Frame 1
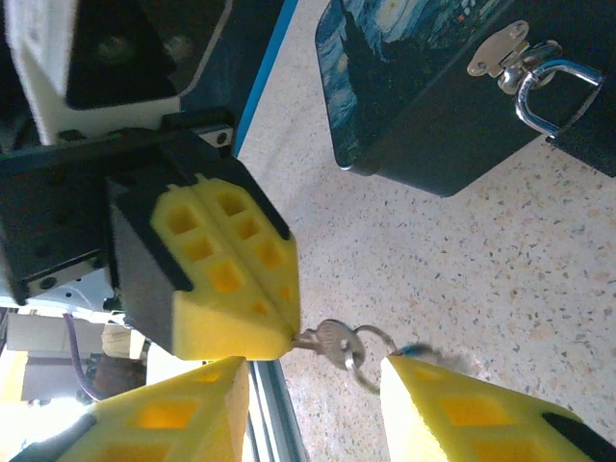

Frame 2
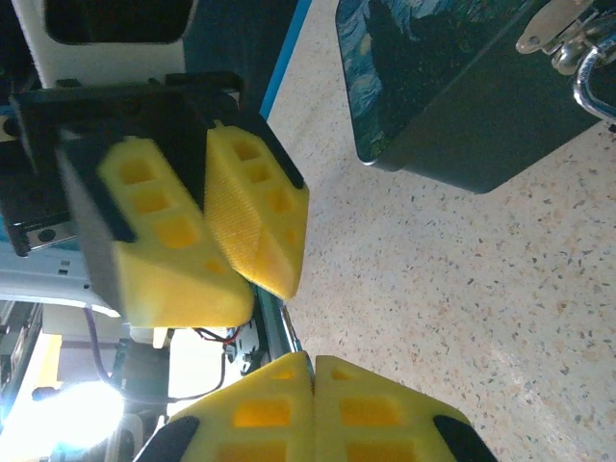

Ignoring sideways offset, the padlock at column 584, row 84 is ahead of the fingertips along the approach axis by 62 millimetres.
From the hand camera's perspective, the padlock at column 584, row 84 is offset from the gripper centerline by 63 millimetres up.
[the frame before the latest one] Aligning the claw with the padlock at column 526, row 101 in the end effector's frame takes 83 millimetres right and 54 millimetres up.
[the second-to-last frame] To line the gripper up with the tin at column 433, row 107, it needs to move 50 millimetres right.
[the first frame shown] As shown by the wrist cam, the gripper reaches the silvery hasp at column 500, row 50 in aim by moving up.
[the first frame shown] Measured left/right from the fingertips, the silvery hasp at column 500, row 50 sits 67 millimetres right.
